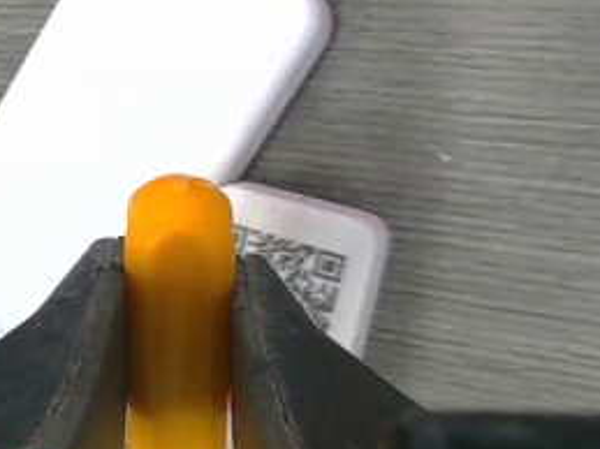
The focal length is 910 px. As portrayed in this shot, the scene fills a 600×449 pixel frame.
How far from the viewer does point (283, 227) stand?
182 mm

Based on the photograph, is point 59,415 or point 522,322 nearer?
point 59,415

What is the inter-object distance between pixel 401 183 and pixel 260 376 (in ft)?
0.338

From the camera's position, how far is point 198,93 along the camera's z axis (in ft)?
0.602

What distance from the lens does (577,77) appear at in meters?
0.180

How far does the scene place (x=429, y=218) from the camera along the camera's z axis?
0.620ft

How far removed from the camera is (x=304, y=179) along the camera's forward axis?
195 millimetres

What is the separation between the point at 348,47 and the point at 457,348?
0.215 ft

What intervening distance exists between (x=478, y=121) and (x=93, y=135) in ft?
0.260

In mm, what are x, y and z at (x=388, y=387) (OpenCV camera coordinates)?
(8, 16, 92)

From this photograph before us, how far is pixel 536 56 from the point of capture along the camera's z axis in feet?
0.595

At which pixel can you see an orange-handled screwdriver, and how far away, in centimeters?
[179,394], 13.5 centimeters

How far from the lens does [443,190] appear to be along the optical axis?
188 mm

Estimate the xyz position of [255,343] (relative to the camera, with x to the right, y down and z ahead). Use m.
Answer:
(-0.005, 0.013, 0.102)

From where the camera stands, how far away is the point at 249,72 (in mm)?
181

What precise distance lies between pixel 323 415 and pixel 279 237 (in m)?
0.101
